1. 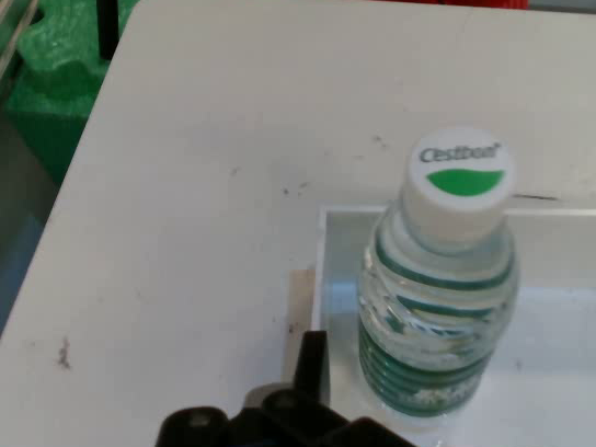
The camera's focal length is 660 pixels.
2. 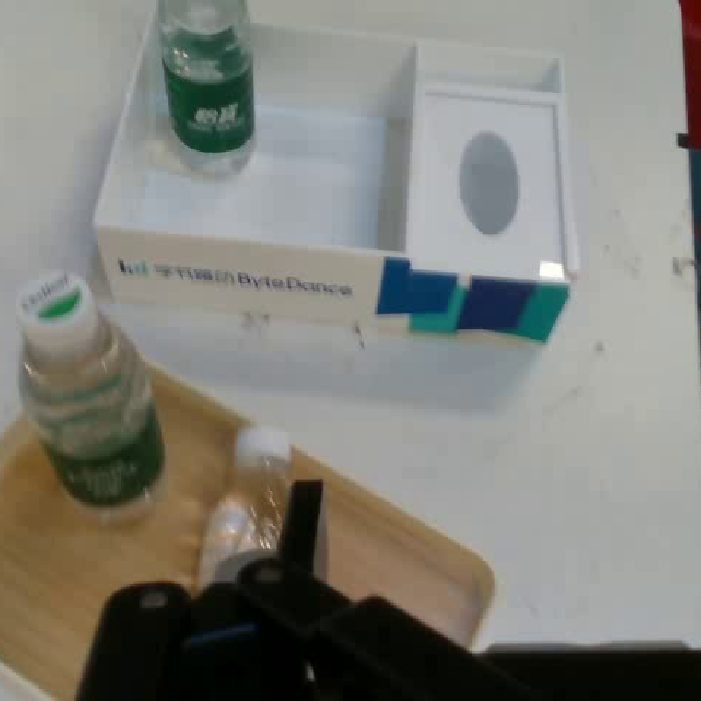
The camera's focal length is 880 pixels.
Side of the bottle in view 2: left.
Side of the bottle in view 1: right.
